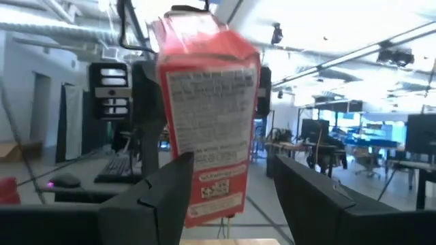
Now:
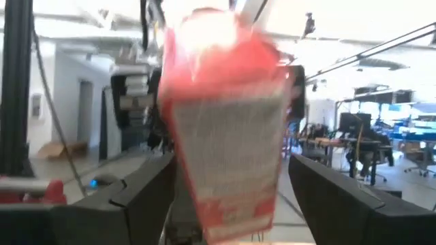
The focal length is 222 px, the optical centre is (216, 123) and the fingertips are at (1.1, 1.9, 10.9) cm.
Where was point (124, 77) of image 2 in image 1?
[99, 67]
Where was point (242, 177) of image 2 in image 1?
[219, 148]
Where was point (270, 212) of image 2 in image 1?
[241, 192]
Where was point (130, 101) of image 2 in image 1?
[106, 90]
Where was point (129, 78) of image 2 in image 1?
[104, 69]
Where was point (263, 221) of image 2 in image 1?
[235, 200]
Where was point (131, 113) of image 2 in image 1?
[105, 102]
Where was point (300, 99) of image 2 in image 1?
[265, 98]
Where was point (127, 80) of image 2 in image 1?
[102, 71]
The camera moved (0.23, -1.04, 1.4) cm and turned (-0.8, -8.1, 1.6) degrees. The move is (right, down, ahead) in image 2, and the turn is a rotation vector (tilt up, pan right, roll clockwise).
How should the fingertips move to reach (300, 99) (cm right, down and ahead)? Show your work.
Match in image 1: (265, 98)
Lens distortion: small
Corrected for the turn = (265, 98) rotated by (0.8, 8.1, -1.6) degrees = (299, 92)
Disparity in y = 92 - 99 = -7 px, too small to triangulate
Estimated depth: about 22.1 cm
Right of the camera = (x - centre x) * depth / focal length = (300 - 216) * 22.1 / 222 = 8.4 cm
Down from the camera = (y - centre y) * depth / focal length = (99 - 123) * 22.1 / 222 = -2.4 cm
From the fingertips = (right, down, depth) - fingertips = (8.4, -2.4, 22.1) - (1.1, 1.9, 10.9) = (7.3, -4.3, 11.2) cm
Between the fingers? no
